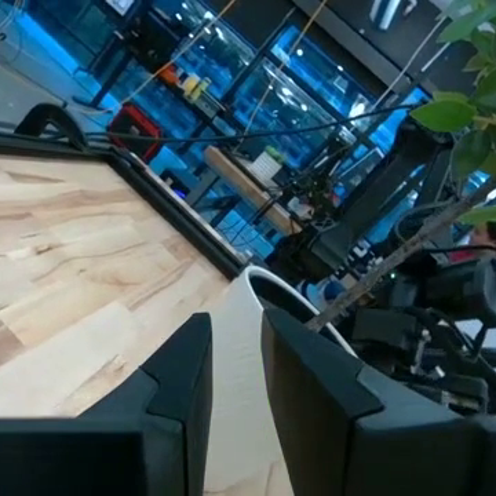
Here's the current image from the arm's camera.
Q1. Is 17 cm more than the distance from the fingertips to the white pot at (243, 441)? Answer in JSON.
A1. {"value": false}

